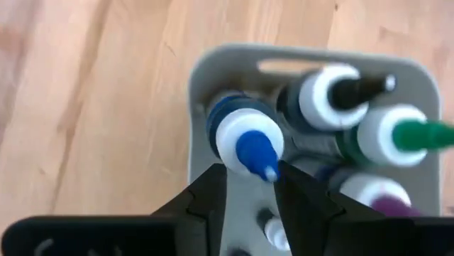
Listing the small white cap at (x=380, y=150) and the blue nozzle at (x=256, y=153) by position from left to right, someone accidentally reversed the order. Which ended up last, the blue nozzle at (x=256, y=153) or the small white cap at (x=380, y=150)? the blue nozzle
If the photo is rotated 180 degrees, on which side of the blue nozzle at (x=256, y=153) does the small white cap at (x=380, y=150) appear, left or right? left
